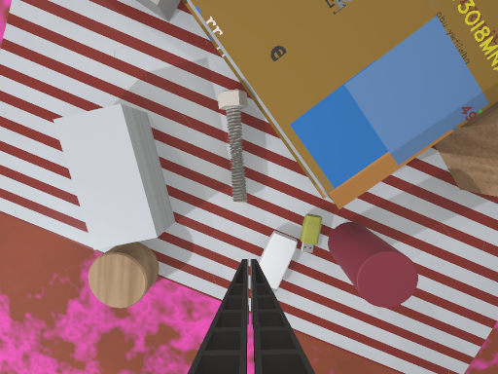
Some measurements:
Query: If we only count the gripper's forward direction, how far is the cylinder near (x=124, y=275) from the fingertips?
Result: 1.1 inches
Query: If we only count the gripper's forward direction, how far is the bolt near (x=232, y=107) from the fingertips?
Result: 1.3 inches
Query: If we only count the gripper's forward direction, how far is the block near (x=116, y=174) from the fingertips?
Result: 0.7 inches
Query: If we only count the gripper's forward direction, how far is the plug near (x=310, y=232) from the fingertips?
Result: 1.5 inches
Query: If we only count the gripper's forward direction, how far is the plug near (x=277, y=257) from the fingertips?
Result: 1.5 inches
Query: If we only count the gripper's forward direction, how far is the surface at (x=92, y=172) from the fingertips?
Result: 0.7 inches
